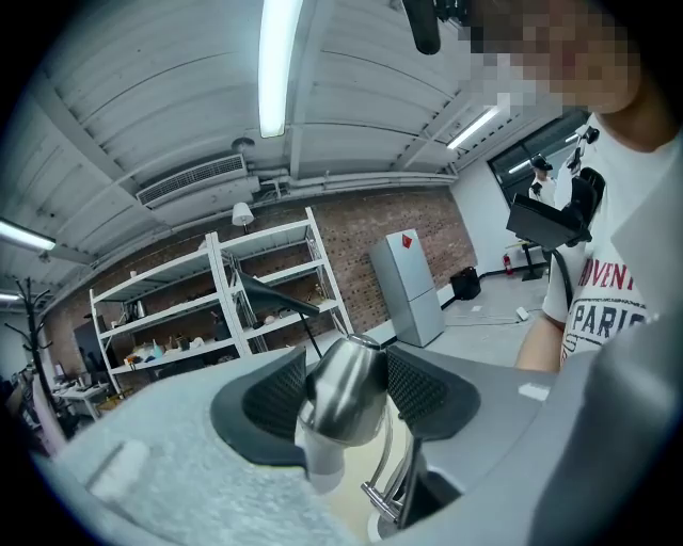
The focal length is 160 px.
point (311,198) camera distance ... 2.2 metres.
closer to viewer point (440,188) vs point (249,351) ... Point (249,351).
d(point (349,295), point (249,351)) ... 1.4 metres.
viewer distance to point (416,134) ... 1.9 metres.
point (349,295) depth value ... 2.2 metres.
point (328,288) depth from viewpoint ... 2.1 metres.
point (328,288) / point (307,199) distance ... 1.3 metres.
